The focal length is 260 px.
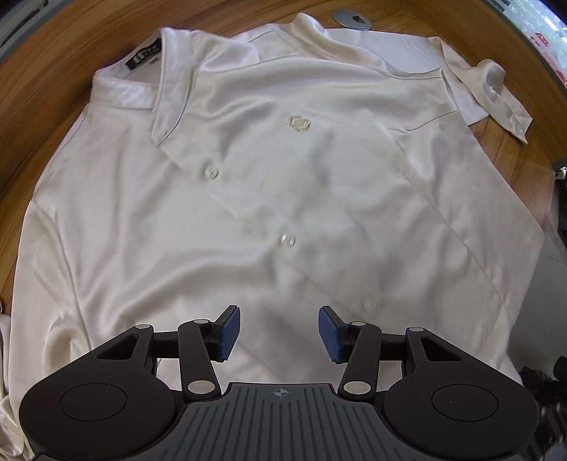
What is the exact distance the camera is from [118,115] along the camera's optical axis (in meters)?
0.186

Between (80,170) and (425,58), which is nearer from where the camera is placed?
(80,170)

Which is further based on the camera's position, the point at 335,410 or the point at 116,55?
the point at 116,55

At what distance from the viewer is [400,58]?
0.791 feet

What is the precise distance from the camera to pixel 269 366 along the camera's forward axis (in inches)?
7.07

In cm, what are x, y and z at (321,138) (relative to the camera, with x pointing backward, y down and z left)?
(-20.9, -8.9, -3.2)

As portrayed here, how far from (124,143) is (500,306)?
0.387 m

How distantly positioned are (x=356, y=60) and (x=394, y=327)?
264mm

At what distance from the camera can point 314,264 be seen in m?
0.195

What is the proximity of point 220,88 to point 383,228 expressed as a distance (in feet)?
0.613

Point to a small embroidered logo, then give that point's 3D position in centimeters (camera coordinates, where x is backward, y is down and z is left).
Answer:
(299, 124), at (-20.9, -10.2, -1.4)

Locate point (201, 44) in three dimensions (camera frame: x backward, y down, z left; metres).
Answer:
(-0.198, -0.197, 0.081)

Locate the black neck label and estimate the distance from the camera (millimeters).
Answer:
(143, 57), 200 millimeters

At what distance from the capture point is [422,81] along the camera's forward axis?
22.2 centimetres

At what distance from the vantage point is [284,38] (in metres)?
0.225

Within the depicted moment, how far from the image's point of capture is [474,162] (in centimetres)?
21.6

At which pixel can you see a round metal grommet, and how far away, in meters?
(351, 23), 0.244 meters

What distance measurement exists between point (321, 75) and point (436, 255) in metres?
0.197

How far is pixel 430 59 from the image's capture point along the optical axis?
252 mm

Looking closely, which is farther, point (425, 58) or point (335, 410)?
point (425, 58)
